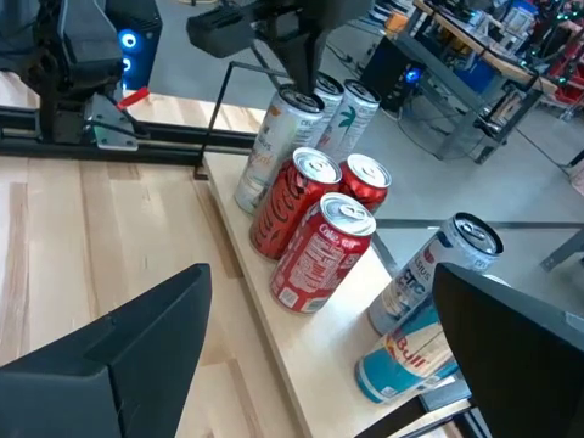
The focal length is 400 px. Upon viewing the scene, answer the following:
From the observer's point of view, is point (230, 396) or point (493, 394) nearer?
point (493, 394)

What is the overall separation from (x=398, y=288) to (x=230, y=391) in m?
0.195

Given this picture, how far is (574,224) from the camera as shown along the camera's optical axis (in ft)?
10.947

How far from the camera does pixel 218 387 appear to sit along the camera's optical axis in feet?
1.231

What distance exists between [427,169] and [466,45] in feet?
3.860

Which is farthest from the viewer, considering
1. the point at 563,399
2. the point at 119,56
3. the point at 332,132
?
the point at 332,132

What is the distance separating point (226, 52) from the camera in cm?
29.6

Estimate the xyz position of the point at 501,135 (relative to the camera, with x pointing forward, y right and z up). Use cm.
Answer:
(333.4, 178.8, 71.1)

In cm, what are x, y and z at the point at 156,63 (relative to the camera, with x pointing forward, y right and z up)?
(245.2, -84.5, 96.8)

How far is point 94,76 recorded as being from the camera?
0.428 metres

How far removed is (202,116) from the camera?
692mm

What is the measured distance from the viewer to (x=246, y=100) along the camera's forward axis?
2610 millimetres

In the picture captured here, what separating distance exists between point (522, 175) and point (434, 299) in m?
4.190

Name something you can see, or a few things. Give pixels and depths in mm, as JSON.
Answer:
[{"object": "white can", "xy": [275, 138], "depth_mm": 424}, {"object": "shelf", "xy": [314, 341], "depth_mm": 403}]

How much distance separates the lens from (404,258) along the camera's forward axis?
2050 millimetres

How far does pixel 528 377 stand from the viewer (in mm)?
71

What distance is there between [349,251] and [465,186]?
293.9cm

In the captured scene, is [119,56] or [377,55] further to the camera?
[377,55]
